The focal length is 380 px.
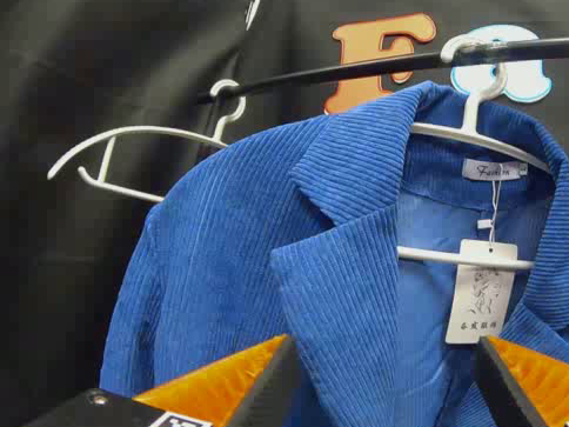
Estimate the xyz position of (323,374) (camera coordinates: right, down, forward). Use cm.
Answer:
(1.5, 9.7, 18.3)

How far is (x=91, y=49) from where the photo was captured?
25.19 inches

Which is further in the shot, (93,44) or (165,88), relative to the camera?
(165,88)

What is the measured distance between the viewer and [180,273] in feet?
0.750

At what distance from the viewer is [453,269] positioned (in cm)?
26.2

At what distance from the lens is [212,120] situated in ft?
1.673

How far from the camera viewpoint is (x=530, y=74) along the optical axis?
2.026 ft

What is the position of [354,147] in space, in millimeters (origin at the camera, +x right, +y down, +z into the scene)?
(41, -44, 217)

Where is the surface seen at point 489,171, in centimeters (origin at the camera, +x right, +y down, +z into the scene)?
(15.3, -3.4, 25.0)

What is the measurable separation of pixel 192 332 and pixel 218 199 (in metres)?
0.096

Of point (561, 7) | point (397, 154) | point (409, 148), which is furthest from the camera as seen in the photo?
point (561, 7)

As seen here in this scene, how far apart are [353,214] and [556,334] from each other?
0.182 meters

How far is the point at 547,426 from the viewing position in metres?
0.068

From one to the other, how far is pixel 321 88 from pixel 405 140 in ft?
2.524

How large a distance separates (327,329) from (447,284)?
0.123 meters

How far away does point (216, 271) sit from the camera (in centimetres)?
23.2

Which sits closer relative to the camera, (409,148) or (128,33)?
(409,148)

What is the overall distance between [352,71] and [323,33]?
28.48 inches

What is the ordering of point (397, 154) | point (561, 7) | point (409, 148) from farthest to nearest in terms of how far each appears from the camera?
point (561, 7) → point (409, 148) → point (397, 154)

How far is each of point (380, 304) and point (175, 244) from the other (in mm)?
130

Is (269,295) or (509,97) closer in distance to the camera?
(269,295)

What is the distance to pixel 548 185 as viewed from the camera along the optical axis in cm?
23.5

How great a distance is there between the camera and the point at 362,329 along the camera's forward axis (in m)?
0.195
